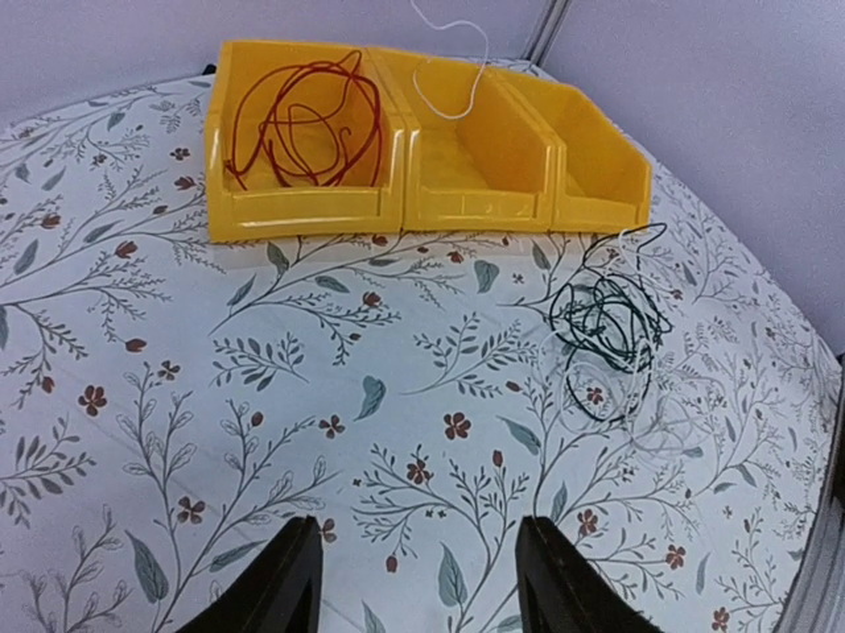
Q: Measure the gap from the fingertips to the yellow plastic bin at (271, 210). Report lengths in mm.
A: Looks like 209 millimeters.
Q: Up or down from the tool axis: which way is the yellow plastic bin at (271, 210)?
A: You'd move up.
